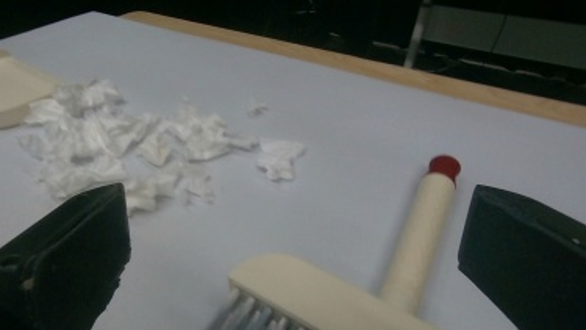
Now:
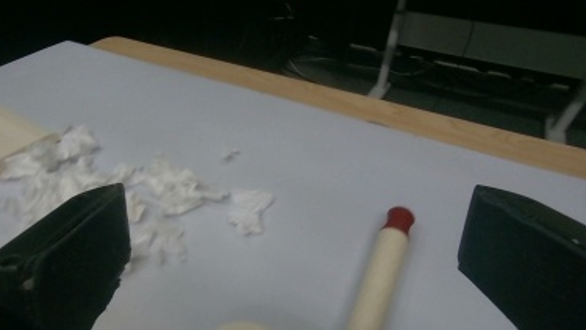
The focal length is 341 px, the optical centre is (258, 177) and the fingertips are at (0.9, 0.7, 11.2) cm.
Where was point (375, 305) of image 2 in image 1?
[422, 245]
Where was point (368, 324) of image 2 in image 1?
[414, 264]
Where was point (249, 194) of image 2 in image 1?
[279, 144]
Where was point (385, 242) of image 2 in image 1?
[429, 187]
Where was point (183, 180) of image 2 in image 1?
[211, 125]
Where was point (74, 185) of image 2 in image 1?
[98, 127]
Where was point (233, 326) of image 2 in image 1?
[266, 256]
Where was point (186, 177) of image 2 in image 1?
[214, 122]
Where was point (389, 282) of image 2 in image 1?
[437, 224]
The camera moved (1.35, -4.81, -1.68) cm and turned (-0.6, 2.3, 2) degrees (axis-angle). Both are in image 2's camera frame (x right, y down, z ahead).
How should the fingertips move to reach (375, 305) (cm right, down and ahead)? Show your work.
Same point in image 1: (422, 245)
Lens distortion: small
Corrected for the turn = (422, 245) rotated by (0.6, -2.3, -2) degrees = (407, 235)
Shift in y = 235 - 305 = -70 px
Pixels from centre = 235 - 177 = 58 px
Depth = (focal length * move down - pixels from centre * move ahead) / shift = (341 * (-4.81) - 58 * (-1.68)) / (-70) = (-1640.21 - (-97.44)) / (-70) = -1542.77 / (-70) = 22.0 cm
Right of the camera = (x - centre x) * depth / focal length = (375 - 258) * 22.0 / 341 = 7.5 cm
Down from the camera = (y - centre y) * depth / focal length = (305 - 177) * 22.0 / 341 = 8.3 cm
Offset = (right, down, depth) - fingertips = (7.5, 8.3, 22.0) - (0.9, 0.7, 11.2) = (6.6, 7.6, 10.8) cm
Between the fingers? no
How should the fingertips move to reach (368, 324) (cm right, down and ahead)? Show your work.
Same point in image 1: (414, 264)
Lens distortion: small
Corrected for the turn = (414, 264) rotated by (0.6, -2.3, -2) degrees = (400, 254)
Shift in y = 254 - 324 = -70 px
Pixels from centre = 254 - 177 = 77 px
Depth = (focal length * move down - pixels from centre * move ahead) / shift = (341 * (-4.81) - 77 * (-1.68)) / (-70) = (-1640.21 - (-129.36)) / (-70) = -1510.85 / (-70) = 21.6 cm
Right of the camera = (x - centre x) * depth / focal length = (368 - 258) * 21.6 / 341 = 7.0 cm
Down from the camera = (y - centre y) * depth / focal length = (324 - 177) * 21.6 / 341 = 9.3 cm
Offset = (right, down, depth) - fingertips = (7.0, 9.3, 21.6) - (0.9, 0.7, 11.2) = (6.1, 8.6, 10.4) cm
Between the fingers? no
